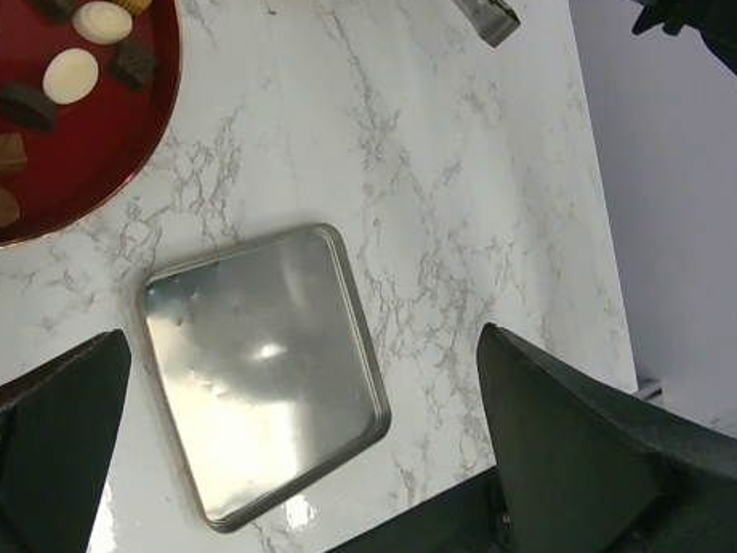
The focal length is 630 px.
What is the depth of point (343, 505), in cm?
49.8
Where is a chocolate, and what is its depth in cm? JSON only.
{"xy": [20, 103], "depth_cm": 35.9}
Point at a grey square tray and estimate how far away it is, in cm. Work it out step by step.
Position in the image: (255, 324)
Endpoints: (234, 249), (302, 488)
Apparent span = √((302 - 234)² + (488 - 249)²) = 248 px
Physical span ≈ 18.7 cm
Distance from the camera = focal length × physical span / apparent span = 630 × 18.7 / 248 = 47.5 cm
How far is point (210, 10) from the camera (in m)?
0.481
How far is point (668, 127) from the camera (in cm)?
80.9
